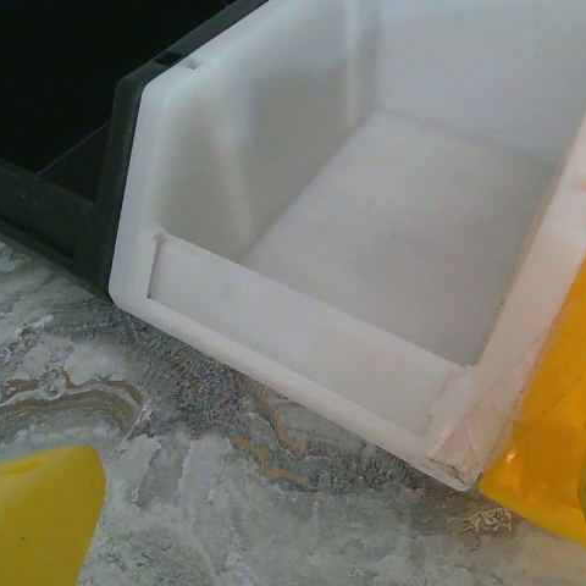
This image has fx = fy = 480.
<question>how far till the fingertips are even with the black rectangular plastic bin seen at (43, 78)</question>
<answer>The approach-axis offset between the TCP and the black rectangular plastic bin seen at (43, 78) is 0.170 meters.</answer>
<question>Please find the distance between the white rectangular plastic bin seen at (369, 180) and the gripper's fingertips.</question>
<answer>From the end effector fingertips to the white rectangular plastic bin seen at (369, 180) it is 0.162 meters.</answer>
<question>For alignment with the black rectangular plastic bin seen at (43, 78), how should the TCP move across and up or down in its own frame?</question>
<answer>The horizontal and vertical correction to target the black rectangular plastic bin seen at (43, 78) is 0.137 meters to the left and 0.067 meters up.</answer>
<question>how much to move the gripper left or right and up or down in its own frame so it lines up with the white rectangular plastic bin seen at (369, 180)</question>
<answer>To line the gripper up with the white rectangular plastic bin seen at (369, 180) in its own frame, it should move 0.014 meters to the right and 0.022 meters up.</answer>
